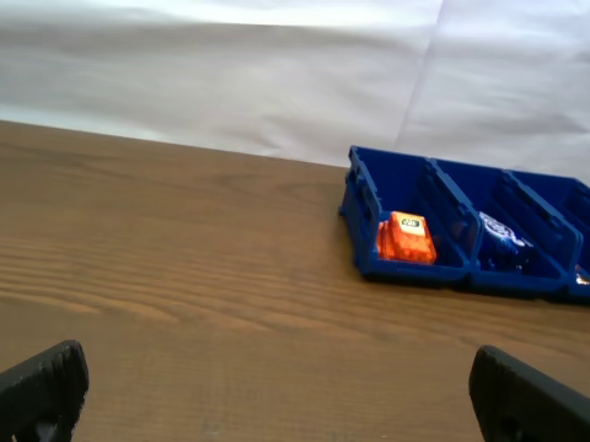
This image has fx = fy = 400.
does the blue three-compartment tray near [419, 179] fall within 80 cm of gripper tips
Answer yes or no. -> Yes
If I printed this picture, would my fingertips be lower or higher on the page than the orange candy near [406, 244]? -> Lower
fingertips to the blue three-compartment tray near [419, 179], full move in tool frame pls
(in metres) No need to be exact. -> Right: 0.16 m, down: 0.10 m, forward: 0.39 m
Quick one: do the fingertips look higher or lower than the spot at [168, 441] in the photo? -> Higher
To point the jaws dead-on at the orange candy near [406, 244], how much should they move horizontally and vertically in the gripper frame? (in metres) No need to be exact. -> Right: 0.11 m, down: 0.12 m
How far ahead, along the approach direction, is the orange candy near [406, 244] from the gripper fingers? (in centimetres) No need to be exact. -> Roughly 27 cm
